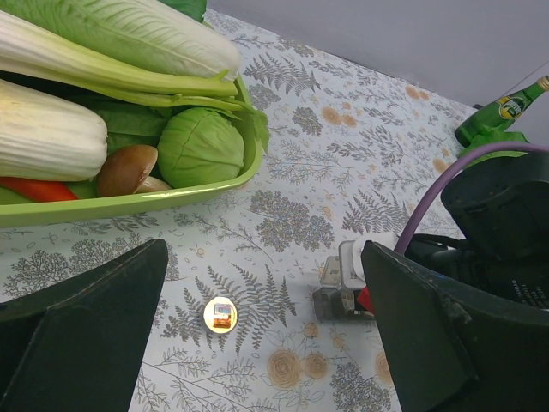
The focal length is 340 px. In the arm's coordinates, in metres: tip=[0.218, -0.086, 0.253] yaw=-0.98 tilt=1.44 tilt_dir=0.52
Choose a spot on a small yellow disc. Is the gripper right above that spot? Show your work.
Small yellow disc: pixel (220, 315)
Spot straight below the gripper: (162, 337)
Offset right in the picture ≈ 0.053 m
Offset up in the picture ≈ 0.025 m
Picture right, in the arm's axes = (cos(yaw), sin(yaw)) = (cos(-0.98), sin(-0.98)) = (0.557, -0.830)
Picture up, in the arm's axes = (-sin(yaw), cos(yaw)) = (0.830, 0.557)
Move = offset right × picture right + offset up × picture up = 0.053 × (0.557, -0.830) + 0.025 × (0.830, 0.557) = (0.050, -0.030) m
Target = tip + move = (0.218, -0.086) + (0.050, -0.030) = (0.268, -0.116) m
Distance to move = √(0.050² + (-0.030)²) = 0.058 m
Lined up (within 0.02 m)? 0.058 ≥ 0.02, so no
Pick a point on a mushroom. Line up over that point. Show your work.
Mushroom: pixel (126, 167)
Spot straight below the gripper: (162, 337)
Offset right in the picture ≈ -0.070 m
Offset up in the picture ≈ 0.140 m
Picture right, in the arm's axes = (cos(yaw), sin(yaw)) = (cos(-0.98), sin(-0.98)) = (0.557, -0.830)
Picture up, in the arm's axes = (-sin(yaw), cos(yaw)) = (0.830, 0.557)
Move = offset right × picture right + offset up × picture up = -0.070 × (0.557, -0.830) + 0.140 × (0.830, 0.557) = (0.077, 0.136) m
Target = tip + move = (0.218, -0.086) + (0.077, 0.136) = (0.295, 0.050) m
Distance to move = √(0.077² + 0.136²) = 0.156 m
Lined up before the move (within 0.02 m)? 0.156 ≥ 0.02, so no
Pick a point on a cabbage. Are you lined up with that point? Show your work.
Cabbage: pixel (201, 148)
Spot straight below the gripper: (162, 337)
Offset right in the picture ≈ -0.006 m, after correcting for the viewing angle (in raw pixels, the point is right of the landing spot)
Offset up in the picture ≈ 0.168 m
Picture right, in the arm's axes = (cos(yaw), sin(yaw)) = (cos(-0.98), sin(-0.98)) = (0.557, -0.830)
Picture up, in the arm's axes = (-sin(yaw), cos(yaw)) = (0.830, 0.557)
Move = offset right × picture right + offset up × picture up = -0.006 × (0.557, -0.830) + 0.168 × (0.830, 0.557) = (0.136, 0.099) m
Target = tip + move = (0.218, -0.086) + (0.136, 0.099) = (0.354, 0.013) m
Distance to move = √(0.136² + 0.099²) = 0.168 m
Lined up (within 0.02 m)? 0.168 ≥ 0.02, so no
